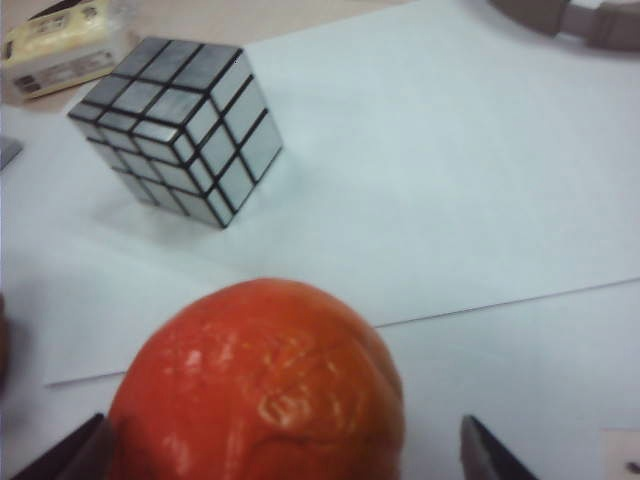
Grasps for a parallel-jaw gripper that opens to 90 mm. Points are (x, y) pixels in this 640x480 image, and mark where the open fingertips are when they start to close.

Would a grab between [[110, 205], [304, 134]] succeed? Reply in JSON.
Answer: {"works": false, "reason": "slips"}

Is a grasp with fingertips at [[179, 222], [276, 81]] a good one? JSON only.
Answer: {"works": true}

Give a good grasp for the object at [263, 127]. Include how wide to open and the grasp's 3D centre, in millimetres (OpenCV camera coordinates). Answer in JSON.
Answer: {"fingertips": [[95, 175], [280, 114]], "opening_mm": 90, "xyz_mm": [-65, -45, 211]}

